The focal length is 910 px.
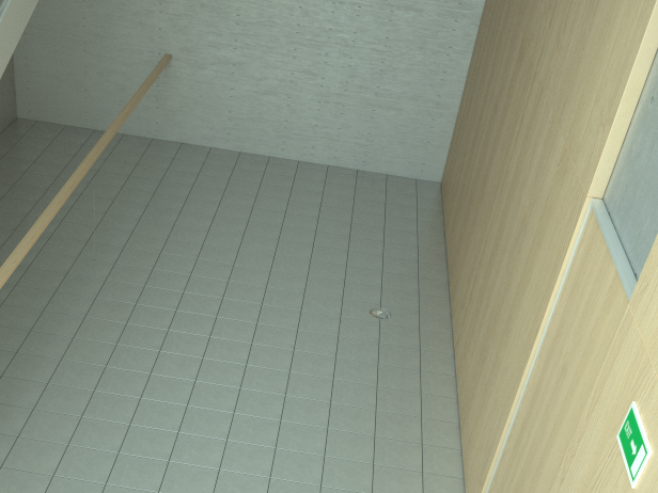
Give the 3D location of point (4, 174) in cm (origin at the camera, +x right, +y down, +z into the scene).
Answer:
(-314, -69, 926)

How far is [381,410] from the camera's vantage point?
644cm

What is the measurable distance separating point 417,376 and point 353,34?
4.44 m

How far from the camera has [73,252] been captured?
26.1ft

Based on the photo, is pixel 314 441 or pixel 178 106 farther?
pixel 178 106

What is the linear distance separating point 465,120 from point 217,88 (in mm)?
2637

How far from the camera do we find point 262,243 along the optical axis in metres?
8.67

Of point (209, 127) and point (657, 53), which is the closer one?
point (657, 53)

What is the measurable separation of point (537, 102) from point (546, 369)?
2.16 metres

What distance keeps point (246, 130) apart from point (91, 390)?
16.6 feet

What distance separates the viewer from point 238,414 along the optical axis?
20.1 ft

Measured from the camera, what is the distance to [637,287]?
11.6ft

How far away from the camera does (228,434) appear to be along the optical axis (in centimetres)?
589

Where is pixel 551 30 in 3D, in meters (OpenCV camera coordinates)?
(1.32, -1.21, 6.33)

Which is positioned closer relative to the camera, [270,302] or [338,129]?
[270,302]

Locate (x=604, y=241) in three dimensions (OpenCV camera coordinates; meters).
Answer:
(1.17, 0.00, 4.20)

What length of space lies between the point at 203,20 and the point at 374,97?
188 cm

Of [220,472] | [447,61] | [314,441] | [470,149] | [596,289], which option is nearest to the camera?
[596,289]

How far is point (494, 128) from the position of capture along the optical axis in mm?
7779

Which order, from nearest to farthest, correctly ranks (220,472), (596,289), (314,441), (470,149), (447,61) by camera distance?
(596,289), (220,472), (314,441), (470,149), (447,61)

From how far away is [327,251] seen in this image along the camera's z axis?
873 cm

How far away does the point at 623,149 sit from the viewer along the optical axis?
174 inches

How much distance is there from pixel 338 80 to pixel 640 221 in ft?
22.2
